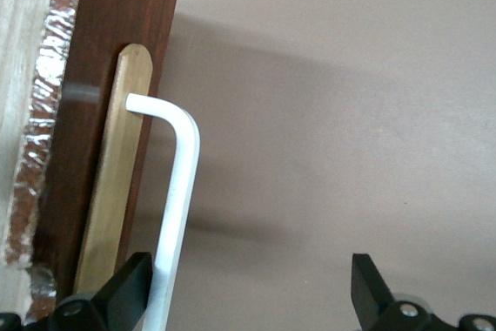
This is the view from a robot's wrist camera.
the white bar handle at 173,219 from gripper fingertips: 2.0 in
